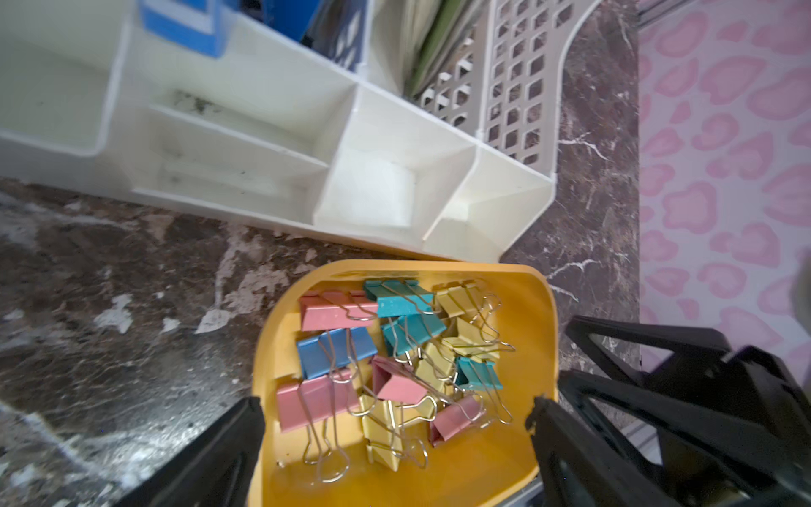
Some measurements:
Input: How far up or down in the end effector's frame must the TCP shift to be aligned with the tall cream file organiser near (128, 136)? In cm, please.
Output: up: 7.7 centimetres
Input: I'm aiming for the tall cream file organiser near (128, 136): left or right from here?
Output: left
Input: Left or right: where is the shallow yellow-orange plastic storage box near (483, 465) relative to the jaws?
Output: right
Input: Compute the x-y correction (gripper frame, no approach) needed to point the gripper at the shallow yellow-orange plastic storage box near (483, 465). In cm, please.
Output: right: 7.3 centimetres and down: 16.6 centimetres
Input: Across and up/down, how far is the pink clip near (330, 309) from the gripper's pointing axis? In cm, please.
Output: left: 4.2 centimetres and down: 2.7 centimetres
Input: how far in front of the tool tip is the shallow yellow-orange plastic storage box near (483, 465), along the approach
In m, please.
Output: roughly 0.073 metres
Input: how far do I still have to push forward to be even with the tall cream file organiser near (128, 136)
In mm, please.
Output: roughly 48 millimetres
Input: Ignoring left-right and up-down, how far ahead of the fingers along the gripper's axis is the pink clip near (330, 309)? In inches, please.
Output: roughly 3.5 inches
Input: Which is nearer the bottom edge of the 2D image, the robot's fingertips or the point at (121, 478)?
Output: the point at (121, 478)
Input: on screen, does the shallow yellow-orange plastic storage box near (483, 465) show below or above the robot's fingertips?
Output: below
